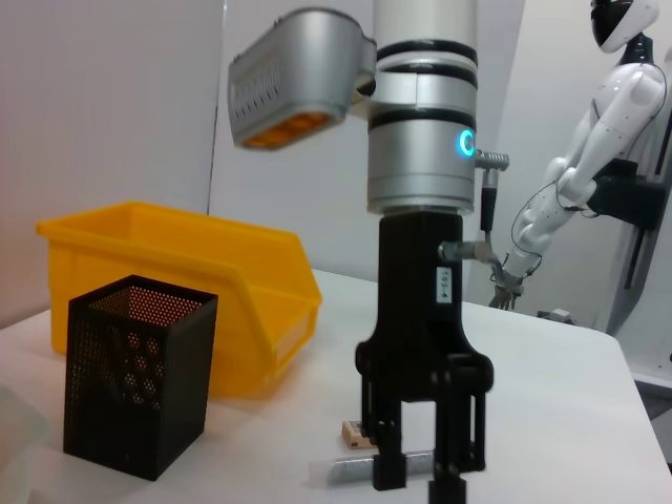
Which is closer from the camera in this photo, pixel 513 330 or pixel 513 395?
pixel 513 395

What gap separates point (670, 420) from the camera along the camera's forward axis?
2019 millimetres

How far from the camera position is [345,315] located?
77.0 cm

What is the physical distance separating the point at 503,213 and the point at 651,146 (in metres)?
0.766

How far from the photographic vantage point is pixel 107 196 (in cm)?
73.5

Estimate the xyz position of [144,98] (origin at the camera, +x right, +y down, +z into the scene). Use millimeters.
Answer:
(-219, -186, 764)

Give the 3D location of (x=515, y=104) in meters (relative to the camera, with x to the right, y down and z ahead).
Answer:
(0.747, -0.603, 2.583)

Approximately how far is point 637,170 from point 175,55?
1.691 m

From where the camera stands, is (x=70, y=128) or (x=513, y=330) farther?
(x=513, y=330)

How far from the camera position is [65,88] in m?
0.636

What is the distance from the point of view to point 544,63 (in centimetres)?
252.3

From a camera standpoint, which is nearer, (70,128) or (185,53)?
(70,128)

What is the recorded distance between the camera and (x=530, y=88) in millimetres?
2555

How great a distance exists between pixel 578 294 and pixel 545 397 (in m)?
2.235

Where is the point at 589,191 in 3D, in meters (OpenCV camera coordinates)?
(0.780, -0.188, 1.928)

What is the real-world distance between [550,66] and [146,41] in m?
2.132

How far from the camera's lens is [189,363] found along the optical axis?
1.415 ft

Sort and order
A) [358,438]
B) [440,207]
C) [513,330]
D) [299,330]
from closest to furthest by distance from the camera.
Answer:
1. [440,207]
2. [358,438]
3. [299,330]
4. [513,330]

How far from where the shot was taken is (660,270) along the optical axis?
6.422 feet

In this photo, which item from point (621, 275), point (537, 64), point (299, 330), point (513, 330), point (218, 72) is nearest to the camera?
point (299, 330)

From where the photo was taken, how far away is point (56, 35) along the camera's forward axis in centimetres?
61.0

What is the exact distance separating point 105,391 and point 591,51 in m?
2.511

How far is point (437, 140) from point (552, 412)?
393 millimetres
